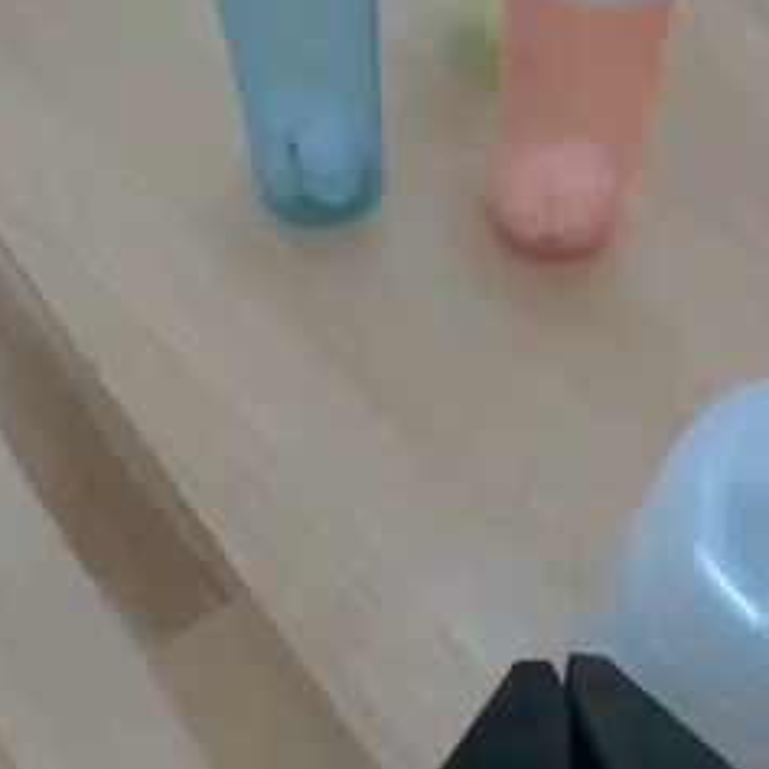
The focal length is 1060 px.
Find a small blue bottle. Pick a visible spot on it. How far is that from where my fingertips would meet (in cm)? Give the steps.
Where the fingertips would meet: pixel (550, 708), depth ≈ 10.9 cm
Small blue bottle: pixel (298, 70), depth ≈ 15.4 cm
Forward = object depth - fingertip depth = 15.4 - 10.9 = 4.5 cm
Right of the fingertips ≈ -3.2 cm
Down from the fingertips ≈ -8.5 cm
Distance = √(forward² + right² + down²) = √(4.5² + (-3.2)² + (-8.5)²) = 10.1 cm
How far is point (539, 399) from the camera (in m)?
0.172
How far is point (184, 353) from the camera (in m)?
0.175
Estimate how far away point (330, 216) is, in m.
0.185
